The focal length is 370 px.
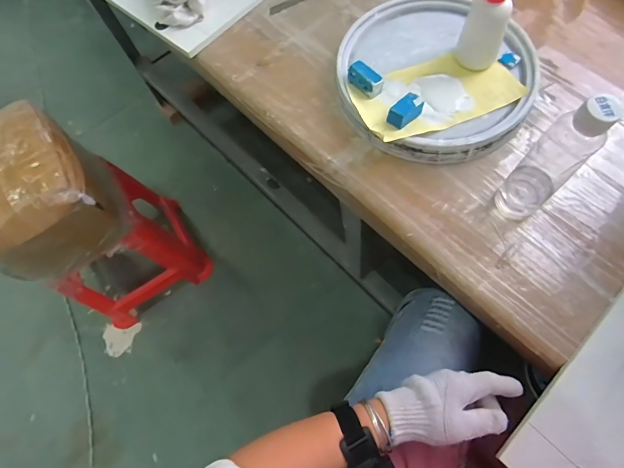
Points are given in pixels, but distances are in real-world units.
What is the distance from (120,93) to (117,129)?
0.564ft

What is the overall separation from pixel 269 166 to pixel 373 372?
2.561ft

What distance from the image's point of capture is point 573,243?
0.450 meters

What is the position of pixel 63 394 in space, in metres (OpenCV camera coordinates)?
(-0.774, 0.503, 1.213)

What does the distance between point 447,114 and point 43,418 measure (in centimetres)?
142.4

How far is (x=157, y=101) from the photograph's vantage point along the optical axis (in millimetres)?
1570

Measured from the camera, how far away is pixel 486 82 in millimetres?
526

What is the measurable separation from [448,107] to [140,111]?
144.9 centimetres

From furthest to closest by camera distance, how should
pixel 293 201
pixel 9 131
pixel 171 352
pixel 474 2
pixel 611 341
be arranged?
1. pixel 171 352
2. pixel 293 201
3. pixel 9 131
4. pixel 474 2
5. pixel 611 341

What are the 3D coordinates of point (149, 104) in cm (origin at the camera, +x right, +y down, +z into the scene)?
(-67.3, -54.0, 158.8)

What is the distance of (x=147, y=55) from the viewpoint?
1.339 metres

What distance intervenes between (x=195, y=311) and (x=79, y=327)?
0.381 metres

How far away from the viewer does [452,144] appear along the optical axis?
0.485 metres

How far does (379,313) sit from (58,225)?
0.829m

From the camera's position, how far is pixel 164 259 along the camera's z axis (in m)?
1.130

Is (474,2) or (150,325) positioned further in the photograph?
(150,325)

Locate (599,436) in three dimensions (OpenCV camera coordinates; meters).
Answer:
(0.304, 0.214, 0.366)

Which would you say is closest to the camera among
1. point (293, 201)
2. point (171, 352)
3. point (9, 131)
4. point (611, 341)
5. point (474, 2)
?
point (611, 341)

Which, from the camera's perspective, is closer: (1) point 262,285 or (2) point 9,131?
(2) point 9,131

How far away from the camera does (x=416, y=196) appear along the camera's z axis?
0.494m

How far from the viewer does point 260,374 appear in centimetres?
119.4

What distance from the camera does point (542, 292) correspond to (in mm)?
432

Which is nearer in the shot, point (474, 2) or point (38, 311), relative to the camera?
point (474, 2)
